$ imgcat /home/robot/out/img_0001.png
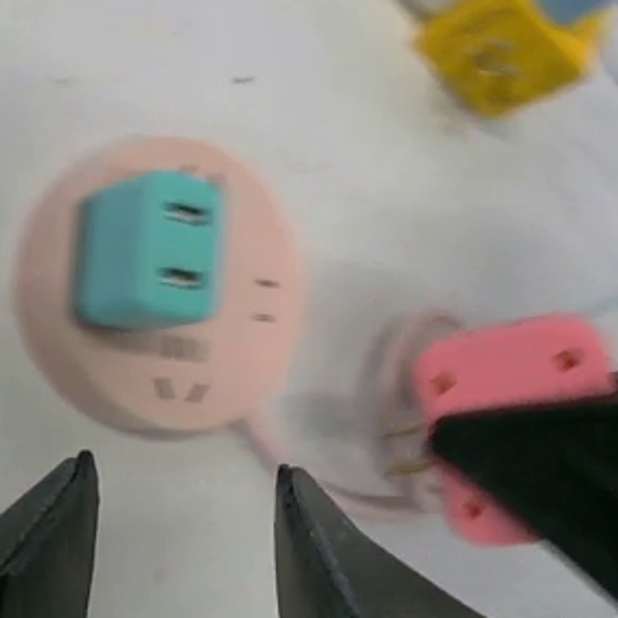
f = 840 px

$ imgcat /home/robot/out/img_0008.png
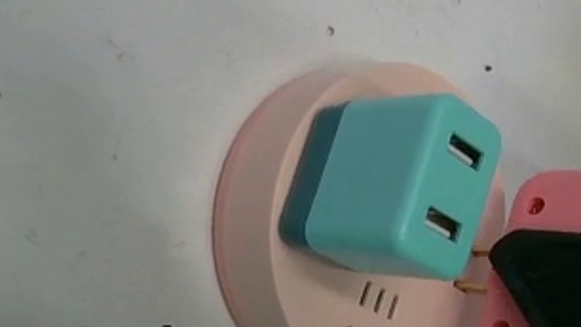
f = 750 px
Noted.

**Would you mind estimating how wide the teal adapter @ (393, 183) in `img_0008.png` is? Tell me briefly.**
I'd estimate 4.9 cm.

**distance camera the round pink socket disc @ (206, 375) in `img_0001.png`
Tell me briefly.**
The depth is 28.9 cm.

